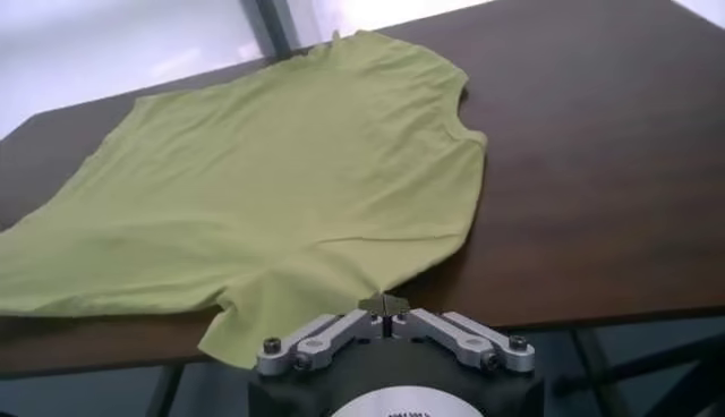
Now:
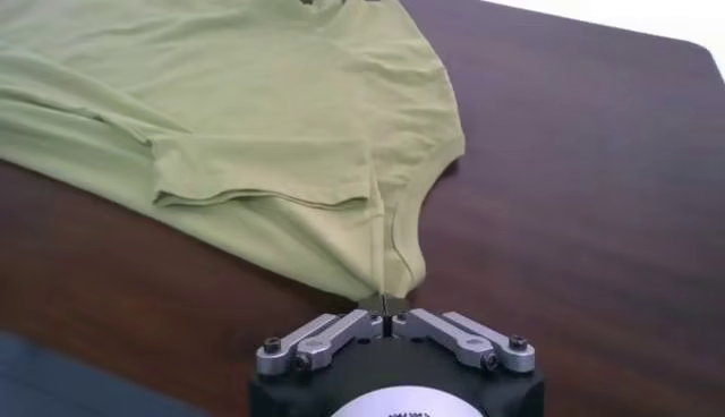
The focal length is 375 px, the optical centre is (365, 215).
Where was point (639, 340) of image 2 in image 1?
[690, 153]
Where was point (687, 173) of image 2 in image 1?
[659, 38]
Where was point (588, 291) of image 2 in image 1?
[630, 140]
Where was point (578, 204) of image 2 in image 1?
[586, 91]
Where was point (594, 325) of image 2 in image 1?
[648, 158]
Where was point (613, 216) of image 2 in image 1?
[619, 87]
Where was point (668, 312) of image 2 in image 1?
[701, 126]
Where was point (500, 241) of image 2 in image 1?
[541, 138]
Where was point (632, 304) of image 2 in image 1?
[669, 133]
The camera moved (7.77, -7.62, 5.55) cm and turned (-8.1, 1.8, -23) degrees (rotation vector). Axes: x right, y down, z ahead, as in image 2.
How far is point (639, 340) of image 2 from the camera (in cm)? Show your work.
Same point in image 1: (690, 153)
Lens distortion: small
Without the rotation = (690, 153) rotated by (8.1, -1.8, 23) degrees = (681, 230)
Parallax in y = 230 − 340 = -110 px
Pixels from centre = 230 − 215 = 15 px
Depth = (focal length × move down − pixels from centre × move ahead) ÷ parallax = (375 × (-7.62) − 15 × 5.55) ÷ (-110) = (-2857.5 − 83.25) ÷ (-110) = -2940.75 ÷ (-110) = 26.7 cm
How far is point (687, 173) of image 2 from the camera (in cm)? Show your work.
Same point in image 1: (659, 38)
Lens distortion: small
Without the rotation = (659, 38) rotated by (8.1, -1.8, 23) degrees = (713, 111)
Parallax in y = 111 − 173 = -62 px
Pixels from centre = 111 − 215 = -104 px
Depth = (focal length × move down − pixels from centre × move ahead) ÷ parallax = (375 × (-7.62) − (-104) × 5.55) ÷ (-62) = (-2857.5 − (-577.2)) ÷ (-62) = -2280.3 ÷ (-62) = 36.8 cm
